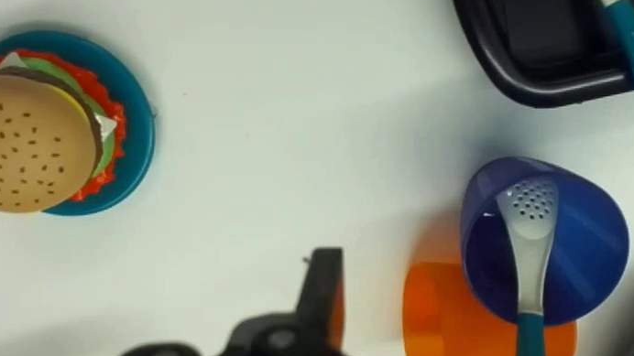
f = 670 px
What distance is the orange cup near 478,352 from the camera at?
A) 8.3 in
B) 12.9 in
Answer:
B)
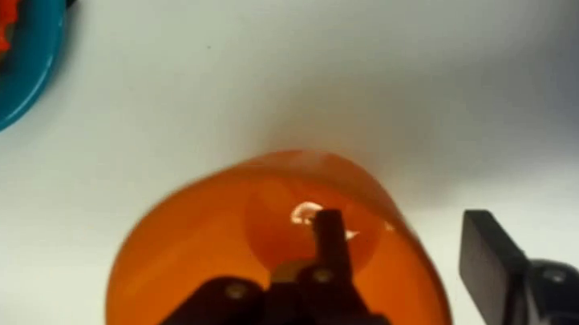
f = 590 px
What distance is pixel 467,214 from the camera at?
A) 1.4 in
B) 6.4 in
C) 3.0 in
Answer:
B)
